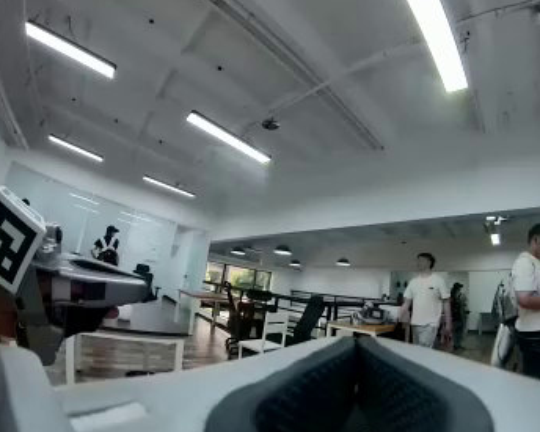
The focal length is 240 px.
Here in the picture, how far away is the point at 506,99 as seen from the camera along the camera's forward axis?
159.5 cm

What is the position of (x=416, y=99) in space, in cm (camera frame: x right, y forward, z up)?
(169.1, 233.7, 148.4)

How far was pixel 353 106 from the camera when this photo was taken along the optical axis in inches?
110.67

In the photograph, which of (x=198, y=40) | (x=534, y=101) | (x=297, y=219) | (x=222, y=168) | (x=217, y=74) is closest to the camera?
(x=534, y=101)

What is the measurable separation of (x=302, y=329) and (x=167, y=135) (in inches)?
185.30

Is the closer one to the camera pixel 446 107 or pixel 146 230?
pixel 446 107

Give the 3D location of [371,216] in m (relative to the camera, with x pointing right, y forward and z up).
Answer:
(1.440, 3.192, 0.003)

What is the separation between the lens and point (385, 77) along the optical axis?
88.39 inches

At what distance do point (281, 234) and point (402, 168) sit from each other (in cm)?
266.1

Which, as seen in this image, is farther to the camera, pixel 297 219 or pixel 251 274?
pixel 251 274

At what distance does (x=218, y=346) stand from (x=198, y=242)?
10.740 feet

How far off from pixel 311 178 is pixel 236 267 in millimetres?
3155

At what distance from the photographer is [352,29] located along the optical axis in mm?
1865

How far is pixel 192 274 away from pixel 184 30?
18.257 ft

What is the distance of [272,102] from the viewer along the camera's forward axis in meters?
3.433

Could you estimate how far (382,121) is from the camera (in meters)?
2.917

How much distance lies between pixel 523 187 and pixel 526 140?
0.651 meters

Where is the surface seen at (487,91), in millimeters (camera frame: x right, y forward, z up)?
(2197, 1640, 1424)

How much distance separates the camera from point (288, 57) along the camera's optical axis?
7.921 feet

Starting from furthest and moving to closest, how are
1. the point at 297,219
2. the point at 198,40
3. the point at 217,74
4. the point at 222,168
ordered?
the point at 222,168 > the point at 297,219 > the point at 217,74 > the point at 198,40

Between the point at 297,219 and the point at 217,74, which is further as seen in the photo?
the point at 297,219

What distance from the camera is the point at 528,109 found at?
1509 millimetres

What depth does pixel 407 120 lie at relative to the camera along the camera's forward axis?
272.1cm
